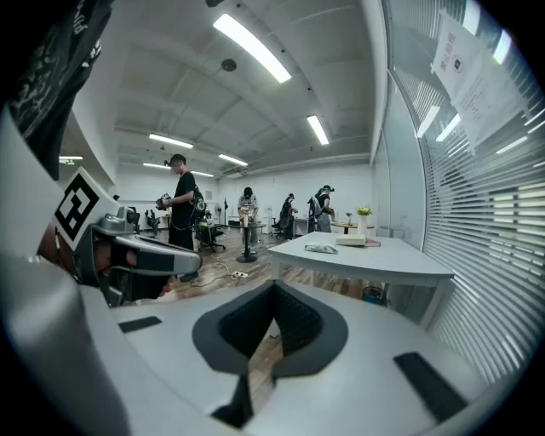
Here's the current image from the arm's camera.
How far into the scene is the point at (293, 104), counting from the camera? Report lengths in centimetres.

Estimated at 272.7 centimetres.

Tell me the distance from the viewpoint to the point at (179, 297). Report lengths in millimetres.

The camera is 1150 millimetres from the point at (179, 297).

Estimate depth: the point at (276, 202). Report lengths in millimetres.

Somewhere near 5492 millimetres.

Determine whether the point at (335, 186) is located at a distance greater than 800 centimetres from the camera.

nope

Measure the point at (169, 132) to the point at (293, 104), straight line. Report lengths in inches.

roughly 163.2 inches

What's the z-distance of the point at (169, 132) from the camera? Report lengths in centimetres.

About 320.8 centimetres.

